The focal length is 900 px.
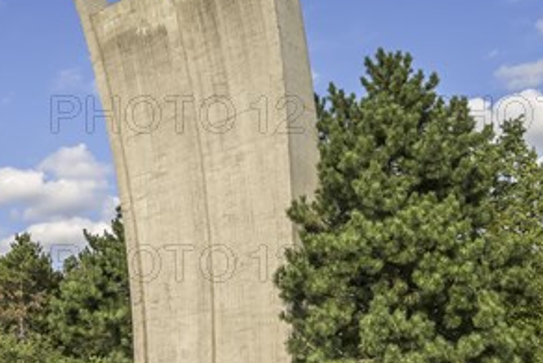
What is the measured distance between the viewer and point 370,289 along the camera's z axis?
15019 mm

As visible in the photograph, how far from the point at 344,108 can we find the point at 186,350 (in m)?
5.53

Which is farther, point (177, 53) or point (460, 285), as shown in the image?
point (177, 53)

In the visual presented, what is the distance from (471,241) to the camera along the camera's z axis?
48.9 feet

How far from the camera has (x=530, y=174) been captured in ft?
95.7

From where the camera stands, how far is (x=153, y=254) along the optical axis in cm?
1746

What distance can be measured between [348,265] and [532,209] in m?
15.5

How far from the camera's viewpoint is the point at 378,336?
1405 centimetres

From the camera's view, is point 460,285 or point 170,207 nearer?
point 460,285

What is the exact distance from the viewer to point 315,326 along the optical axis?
567 inches

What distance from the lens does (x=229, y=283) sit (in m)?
16.2

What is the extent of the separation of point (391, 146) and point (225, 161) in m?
2.98

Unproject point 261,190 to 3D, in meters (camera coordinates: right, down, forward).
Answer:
(-0.18, 0.16, 15.71)

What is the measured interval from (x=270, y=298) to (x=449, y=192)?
145 inches

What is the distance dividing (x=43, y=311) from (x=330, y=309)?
2038 centimetres

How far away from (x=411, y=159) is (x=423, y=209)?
150 centimetres

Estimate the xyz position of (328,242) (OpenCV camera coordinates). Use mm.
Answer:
(915, 995, 14613)

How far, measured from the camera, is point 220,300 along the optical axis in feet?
53.4

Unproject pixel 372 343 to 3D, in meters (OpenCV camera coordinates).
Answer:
(1.57, 2.51, 14.04)

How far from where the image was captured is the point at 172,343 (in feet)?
56.0
